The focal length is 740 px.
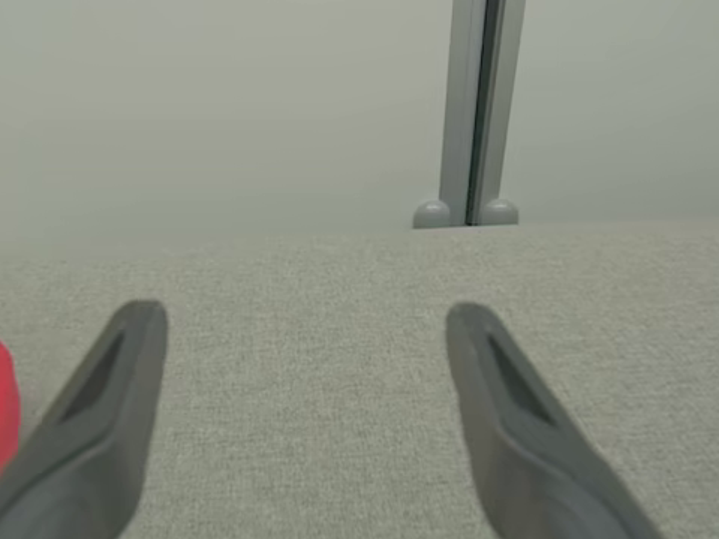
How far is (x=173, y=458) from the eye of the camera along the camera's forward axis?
0.892 feet

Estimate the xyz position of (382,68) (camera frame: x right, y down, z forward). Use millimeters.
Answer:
(20, -188, 687)

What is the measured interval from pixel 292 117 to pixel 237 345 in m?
0.410

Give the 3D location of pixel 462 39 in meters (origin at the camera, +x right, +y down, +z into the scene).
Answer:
(0.093, -0.212, 0.682)

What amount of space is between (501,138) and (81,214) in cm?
42.9

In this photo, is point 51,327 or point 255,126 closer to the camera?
point 51,327

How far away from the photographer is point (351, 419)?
0.946 feet

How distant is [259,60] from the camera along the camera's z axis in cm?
67.3

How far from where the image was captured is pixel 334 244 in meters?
0.441

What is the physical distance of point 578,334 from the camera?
34.0 centimetres

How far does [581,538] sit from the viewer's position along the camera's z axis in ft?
0.228

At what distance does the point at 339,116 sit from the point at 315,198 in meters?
0.090

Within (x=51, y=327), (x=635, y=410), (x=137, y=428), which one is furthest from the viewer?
(x=51, y=327)

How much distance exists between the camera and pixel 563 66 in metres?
0.701

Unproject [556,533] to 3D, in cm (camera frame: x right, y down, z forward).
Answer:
(1.9, 2.6, 7.2)

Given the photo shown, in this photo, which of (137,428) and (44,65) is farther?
(44,65)

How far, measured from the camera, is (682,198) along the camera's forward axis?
779mm

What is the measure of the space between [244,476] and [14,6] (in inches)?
21.48

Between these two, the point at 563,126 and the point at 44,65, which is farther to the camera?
the point at 563,126

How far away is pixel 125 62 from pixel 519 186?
1.326 feet

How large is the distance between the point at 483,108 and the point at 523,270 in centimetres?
36.6

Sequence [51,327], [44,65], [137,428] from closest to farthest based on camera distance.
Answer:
1. [137,428]
2. [51,327]
3. [44,65]

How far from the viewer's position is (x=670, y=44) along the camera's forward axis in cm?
69.6
